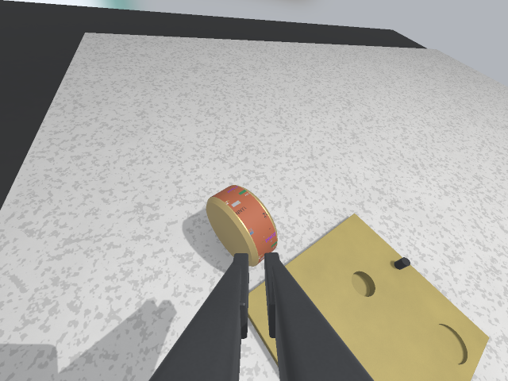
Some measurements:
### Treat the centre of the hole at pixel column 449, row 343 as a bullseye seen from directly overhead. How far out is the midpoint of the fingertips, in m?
~0.21 m

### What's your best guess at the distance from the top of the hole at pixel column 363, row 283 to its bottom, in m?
~0.01 m

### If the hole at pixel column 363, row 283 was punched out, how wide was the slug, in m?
~0.03 m

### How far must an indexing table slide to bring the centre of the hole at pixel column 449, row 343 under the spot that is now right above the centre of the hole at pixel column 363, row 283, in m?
~0.09 m

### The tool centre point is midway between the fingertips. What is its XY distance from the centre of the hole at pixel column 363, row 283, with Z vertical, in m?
~0.14 m

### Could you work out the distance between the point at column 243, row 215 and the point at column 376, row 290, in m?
~0.18 m

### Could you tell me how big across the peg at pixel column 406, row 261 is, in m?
~0.01 m

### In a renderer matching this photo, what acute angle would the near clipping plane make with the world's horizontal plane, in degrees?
~39 deg

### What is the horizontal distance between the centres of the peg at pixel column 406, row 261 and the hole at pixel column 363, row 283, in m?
~0.06 m

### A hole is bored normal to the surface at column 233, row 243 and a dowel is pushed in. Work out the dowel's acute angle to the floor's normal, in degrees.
~90 deg

